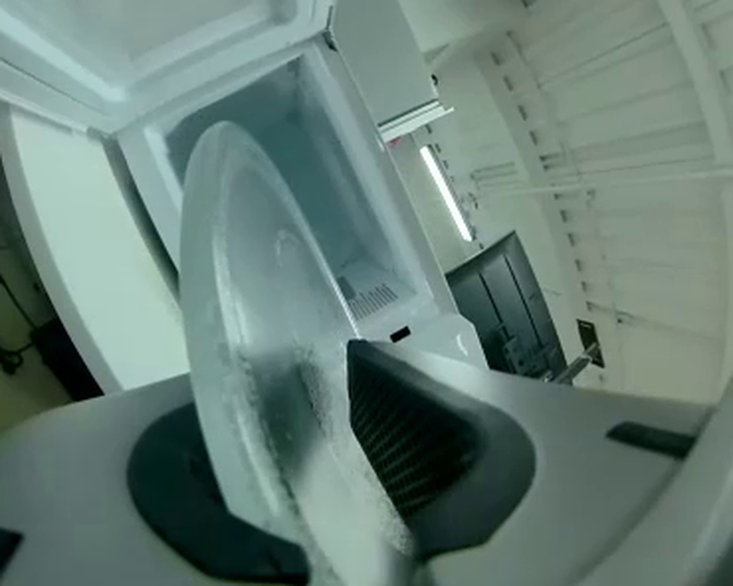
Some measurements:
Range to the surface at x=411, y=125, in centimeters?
Estimated at 83.0 cm.

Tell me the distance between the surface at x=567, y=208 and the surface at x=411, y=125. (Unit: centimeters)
Best guess: 221.2 cm.

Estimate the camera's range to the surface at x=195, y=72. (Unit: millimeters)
177 mm or so.

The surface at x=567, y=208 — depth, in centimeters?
233.7 cm or so.

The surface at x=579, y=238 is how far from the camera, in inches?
95.1 in from the camera.

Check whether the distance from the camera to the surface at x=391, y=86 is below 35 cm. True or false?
False.

